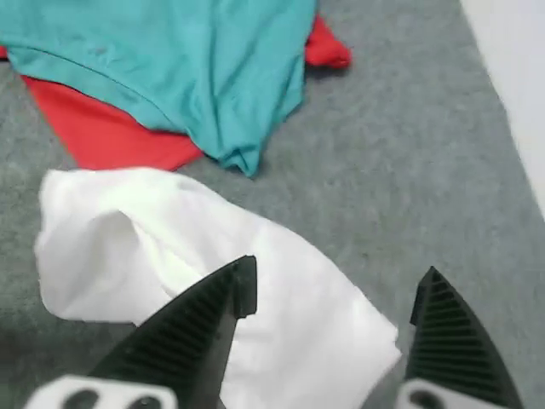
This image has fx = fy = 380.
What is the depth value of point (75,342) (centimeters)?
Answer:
24.9 cm
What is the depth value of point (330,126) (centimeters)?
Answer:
34.3 cm
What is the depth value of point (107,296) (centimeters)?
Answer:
25.0 cm
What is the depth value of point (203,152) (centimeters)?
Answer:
30.0 cm
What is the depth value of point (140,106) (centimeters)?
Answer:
28.5 cm
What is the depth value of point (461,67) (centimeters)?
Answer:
40.9 cm
